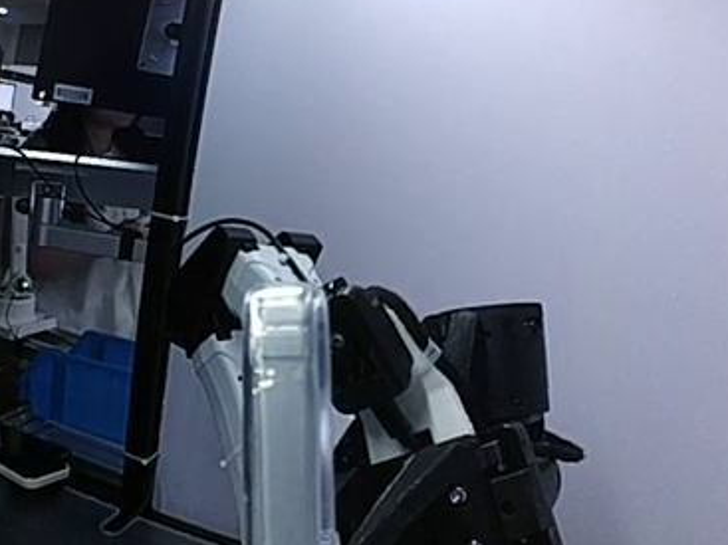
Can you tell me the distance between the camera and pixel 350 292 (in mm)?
267

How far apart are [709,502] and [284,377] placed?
2.297 feet

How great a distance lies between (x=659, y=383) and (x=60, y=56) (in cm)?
76.0

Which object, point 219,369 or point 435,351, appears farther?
point 219,369

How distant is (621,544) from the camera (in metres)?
0.646

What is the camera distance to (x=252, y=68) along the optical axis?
2.227 feet

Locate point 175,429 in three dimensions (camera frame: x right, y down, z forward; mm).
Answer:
(-215, 181, 747)

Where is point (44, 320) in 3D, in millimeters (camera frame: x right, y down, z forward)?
(-615, 94, 1211)

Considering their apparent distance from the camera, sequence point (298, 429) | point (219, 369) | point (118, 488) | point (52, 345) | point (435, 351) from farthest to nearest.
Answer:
1. point (52, 345)
2. point (118, 488)
3. point (219, 369)
4. point (435, 351)
5. point (298, 429)

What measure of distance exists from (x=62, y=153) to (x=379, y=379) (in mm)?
650

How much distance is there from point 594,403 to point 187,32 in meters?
0.562

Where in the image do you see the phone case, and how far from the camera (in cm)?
(290, 480), 7.6 cm

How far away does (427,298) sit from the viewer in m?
0.667

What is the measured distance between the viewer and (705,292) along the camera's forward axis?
61.4cm

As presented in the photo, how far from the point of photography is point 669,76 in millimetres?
602

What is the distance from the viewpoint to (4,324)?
1.150m

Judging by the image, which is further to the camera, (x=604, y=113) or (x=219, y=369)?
(x=604, y=113)

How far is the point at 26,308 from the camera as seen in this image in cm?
119.5
